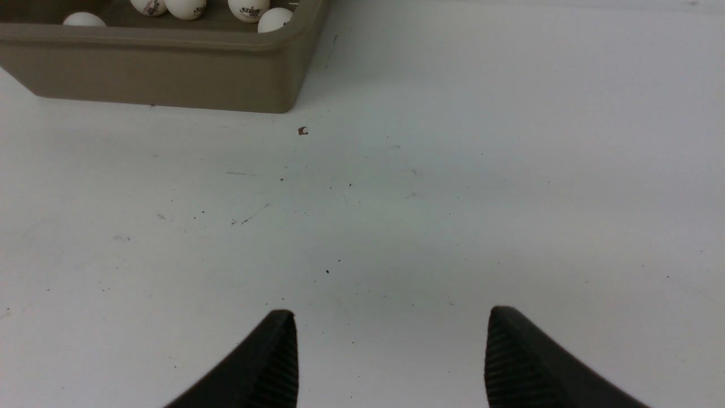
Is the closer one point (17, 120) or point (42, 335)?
point (42, 335)

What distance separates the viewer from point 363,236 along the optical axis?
0.354 metres

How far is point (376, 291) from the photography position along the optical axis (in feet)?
1.073

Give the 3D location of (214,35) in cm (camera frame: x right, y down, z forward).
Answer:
(-10.8, -12.1, 35.2)

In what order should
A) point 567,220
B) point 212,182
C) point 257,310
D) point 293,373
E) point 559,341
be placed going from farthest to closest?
point 212,182 → point 567,220 → point 257,310 → point 559,341 → point 293,373

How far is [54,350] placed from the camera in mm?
315

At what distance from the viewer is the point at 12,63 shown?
1.373 ft

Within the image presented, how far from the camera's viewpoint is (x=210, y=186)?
391 millimetres

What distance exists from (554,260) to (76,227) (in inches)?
13.17

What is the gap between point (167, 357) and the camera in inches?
12.12

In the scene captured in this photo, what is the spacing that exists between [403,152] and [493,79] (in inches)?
4.60

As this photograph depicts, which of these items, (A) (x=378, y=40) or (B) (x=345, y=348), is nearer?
(B) (x=345, y=348)

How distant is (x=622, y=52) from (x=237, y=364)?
47.7 centimetres

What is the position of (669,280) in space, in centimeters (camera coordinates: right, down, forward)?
(18.3, 4.2, 32.0)

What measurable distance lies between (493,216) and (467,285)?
5.9 cm

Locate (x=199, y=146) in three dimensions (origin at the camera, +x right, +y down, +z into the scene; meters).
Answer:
(-0.142, -0.054, 0.419)

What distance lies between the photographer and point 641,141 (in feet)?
1.291

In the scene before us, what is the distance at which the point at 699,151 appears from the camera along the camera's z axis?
384 mm

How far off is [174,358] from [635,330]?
27.2cm

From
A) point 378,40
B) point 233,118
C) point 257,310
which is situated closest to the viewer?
point 257,310

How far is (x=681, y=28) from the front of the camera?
18.87 inches

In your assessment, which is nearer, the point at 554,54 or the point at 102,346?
the point at 102,346

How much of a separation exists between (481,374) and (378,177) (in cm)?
16.3
